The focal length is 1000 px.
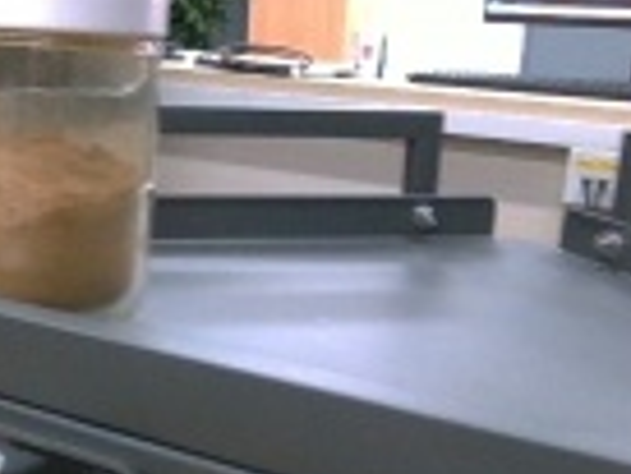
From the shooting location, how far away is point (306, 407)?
176 mm

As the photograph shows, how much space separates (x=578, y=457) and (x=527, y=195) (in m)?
1.490

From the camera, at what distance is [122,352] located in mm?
189

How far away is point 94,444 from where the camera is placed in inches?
7.52

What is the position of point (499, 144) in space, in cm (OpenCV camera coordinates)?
(28.3, -14.3, 162.6)

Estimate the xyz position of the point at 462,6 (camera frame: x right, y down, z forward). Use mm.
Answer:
(537, -858, 3887)

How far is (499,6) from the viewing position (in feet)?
6.333

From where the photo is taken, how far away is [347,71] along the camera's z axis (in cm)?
182.0

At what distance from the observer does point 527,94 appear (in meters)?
1.719

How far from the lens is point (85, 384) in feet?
0.631

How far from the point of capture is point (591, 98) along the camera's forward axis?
67.35 inches

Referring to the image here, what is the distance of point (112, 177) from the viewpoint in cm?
22.8

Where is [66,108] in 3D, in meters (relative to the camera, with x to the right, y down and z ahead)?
(-0.055, -0.029, 0.220)
